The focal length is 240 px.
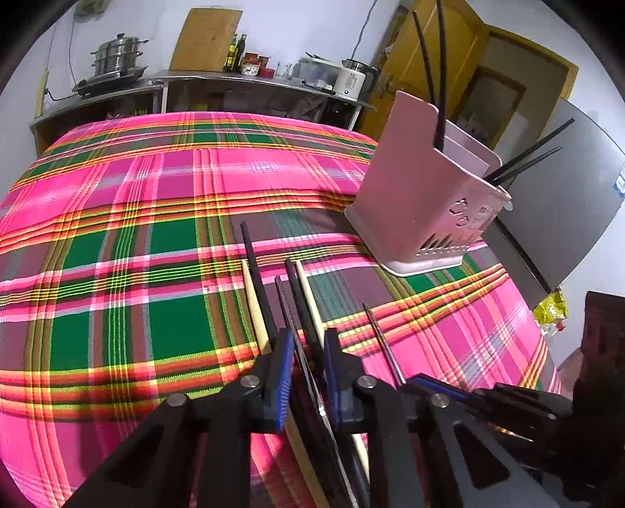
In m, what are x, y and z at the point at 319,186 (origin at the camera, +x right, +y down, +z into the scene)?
(0.011, -0.100, 0.262)

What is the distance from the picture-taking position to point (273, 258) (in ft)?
0.57

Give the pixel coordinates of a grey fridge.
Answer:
[566,206]

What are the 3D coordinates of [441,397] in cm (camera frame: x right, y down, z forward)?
(4.5, 4.2, 6.5)

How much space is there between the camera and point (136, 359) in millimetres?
99

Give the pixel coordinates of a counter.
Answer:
(195,75)

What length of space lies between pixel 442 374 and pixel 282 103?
157.5cm

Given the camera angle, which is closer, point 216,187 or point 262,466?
point 262,466

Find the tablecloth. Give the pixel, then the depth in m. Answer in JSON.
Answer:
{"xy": [128, 235], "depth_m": 0.145}

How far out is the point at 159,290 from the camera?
0.425 feet

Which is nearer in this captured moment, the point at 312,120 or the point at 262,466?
the point at 262,466

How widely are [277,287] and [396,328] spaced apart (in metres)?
0.09

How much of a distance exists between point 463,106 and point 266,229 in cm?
385.3

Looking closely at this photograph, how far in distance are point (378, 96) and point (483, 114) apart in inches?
103.27

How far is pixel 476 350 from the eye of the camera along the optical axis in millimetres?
177

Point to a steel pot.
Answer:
[117, 52]

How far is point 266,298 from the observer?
14.9cm

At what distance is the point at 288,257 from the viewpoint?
0.588ft

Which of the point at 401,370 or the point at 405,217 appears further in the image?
the point at 405,217

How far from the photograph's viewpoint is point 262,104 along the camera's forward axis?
117.9cm

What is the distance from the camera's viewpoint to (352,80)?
931mm
